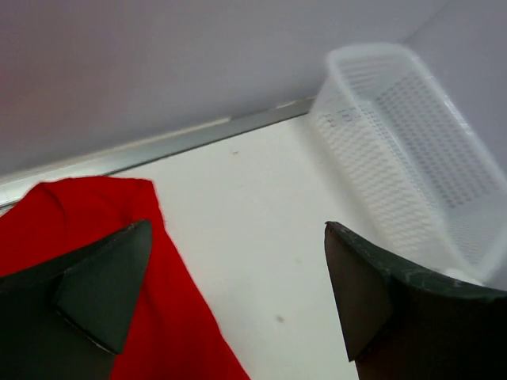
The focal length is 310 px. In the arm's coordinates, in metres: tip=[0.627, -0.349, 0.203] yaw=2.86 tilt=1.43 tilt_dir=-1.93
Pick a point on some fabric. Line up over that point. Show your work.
Fabric: at (175, 340)
Going straight down, the gripper lands at: (150, 297)
Offset right in the image ≈ 0.029 m
Offset up in the image ≈ -0.035 m
Image right, in the arm's axes = (cos(yaw), sin(yaw)) = (cos(2.86), sin(2.86)) = (-0.961, 0.278)
Image up, in the arm's axes = (-sin(yaw), cos(yaw)) = (-0.278, -0.961)
Move = offset right × image right + offset up × image up = 0.029 × (-0.961, 0.278) + (-0.035) × (-0.278, -0.961) = (-0.018, 0.042) m
New position = tip + move = (0.627, -0.349) + (-0.018, 0.042) = (0.609, -0.307) m
Length of the move = √((-0.018)² + 0.042²) = 0.046 m
Lined up to begin with (within 0.02 m)? 0.046 ≥ 0.02, so no
